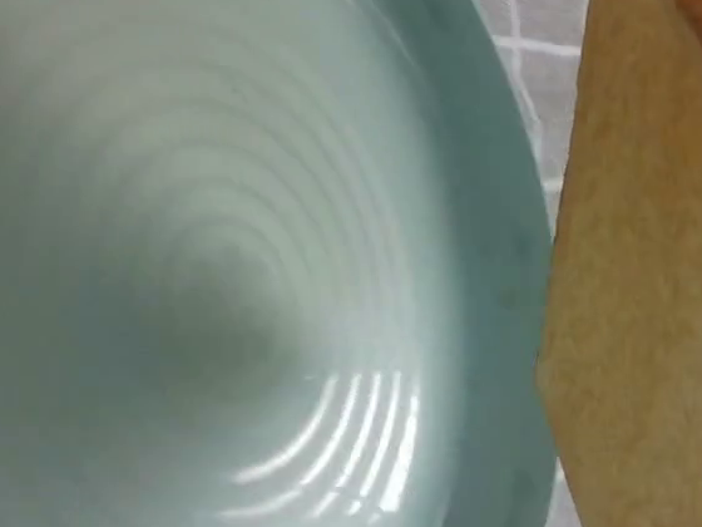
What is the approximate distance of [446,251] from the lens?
0.260m

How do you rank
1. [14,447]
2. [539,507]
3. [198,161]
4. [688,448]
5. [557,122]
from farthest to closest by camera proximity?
[557,122] > [539,507] > [198,161] > [14,447] > [688,448]

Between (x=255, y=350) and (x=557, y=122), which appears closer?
(x=255, y=350)

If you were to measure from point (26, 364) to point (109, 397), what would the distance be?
0.051ft

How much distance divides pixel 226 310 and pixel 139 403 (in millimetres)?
26

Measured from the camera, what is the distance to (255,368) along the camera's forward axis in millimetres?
208

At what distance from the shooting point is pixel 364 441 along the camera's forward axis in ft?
0.759

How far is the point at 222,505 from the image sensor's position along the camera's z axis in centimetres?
19.7

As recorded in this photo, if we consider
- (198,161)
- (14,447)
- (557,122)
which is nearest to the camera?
(14,447)

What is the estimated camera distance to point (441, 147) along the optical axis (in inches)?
10.20

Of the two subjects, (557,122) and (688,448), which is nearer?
(688,448)

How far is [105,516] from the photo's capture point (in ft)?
0.583

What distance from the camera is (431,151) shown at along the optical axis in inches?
10.17

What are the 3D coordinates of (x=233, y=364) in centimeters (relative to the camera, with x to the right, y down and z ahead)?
(-2.1, 1.8, 20.4)

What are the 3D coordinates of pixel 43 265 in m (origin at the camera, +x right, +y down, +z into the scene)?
(-0.045, 0.001, 0.174)

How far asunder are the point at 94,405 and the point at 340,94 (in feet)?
0.298

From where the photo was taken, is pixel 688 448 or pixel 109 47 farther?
pixel 109 47

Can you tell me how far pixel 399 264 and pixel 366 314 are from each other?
0.017 m

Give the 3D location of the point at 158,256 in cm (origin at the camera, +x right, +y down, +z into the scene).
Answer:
(-3.1, -0.1, 19.3)

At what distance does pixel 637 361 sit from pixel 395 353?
0.097m

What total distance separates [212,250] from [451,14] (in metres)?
0.087

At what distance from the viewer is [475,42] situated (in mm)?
258

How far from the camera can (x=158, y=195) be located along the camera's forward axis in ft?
0.639
